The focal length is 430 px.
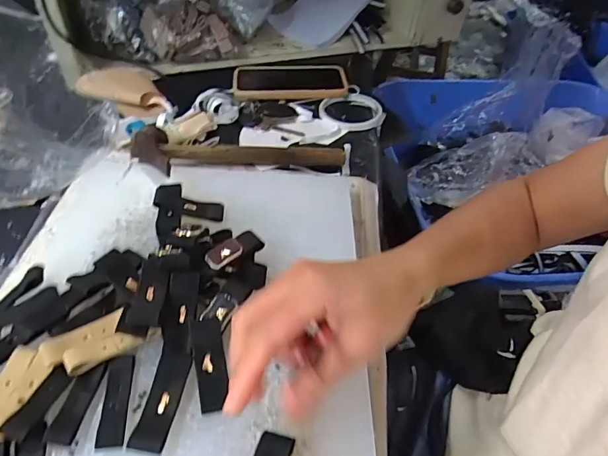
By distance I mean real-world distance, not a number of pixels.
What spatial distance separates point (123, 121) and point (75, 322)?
292mm

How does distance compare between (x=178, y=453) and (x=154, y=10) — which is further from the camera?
(x=154, y=10)

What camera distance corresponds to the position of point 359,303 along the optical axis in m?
0.231

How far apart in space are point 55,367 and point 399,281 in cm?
22.8

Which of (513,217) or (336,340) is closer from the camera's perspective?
(336,340)

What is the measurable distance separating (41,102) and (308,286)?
366 mm

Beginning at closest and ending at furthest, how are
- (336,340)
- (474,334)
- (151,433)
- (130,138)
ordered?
1. (336,340)
2. (151,433)
3. (474,334)
4. (130,138)

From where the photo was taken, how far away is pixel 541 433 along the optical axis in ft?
0.889

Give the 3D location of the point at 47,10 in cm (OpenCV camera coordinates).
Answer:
(-30.4, -25.7, 50.7)

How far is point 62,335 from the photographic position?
290mm

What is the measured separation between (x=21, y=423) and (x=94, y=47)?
521 mm

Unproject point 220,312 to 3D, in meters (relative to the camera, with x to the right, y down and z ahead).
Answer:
(-0.060, 0.061, 0.308)

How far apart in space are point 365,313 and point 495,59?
2.329 m

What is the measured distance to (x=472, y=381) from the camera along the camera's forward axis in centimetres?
39.0

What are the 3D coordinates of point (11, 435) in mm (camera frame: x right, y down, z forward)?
(-166, 118, 243)

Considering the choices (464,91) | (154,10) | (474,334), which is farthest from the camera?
(464,91)

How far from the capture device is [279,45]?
2.289 feet

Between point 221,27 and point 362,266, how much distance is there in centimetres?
50.6

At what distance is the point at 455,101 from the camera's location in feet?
2.921

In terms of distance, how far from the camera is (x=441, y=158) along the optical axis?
728mm

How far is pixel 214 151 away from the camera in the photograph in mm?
455

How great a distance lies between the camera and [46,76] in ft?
1.317

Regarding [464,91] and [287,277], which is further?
[464,91]
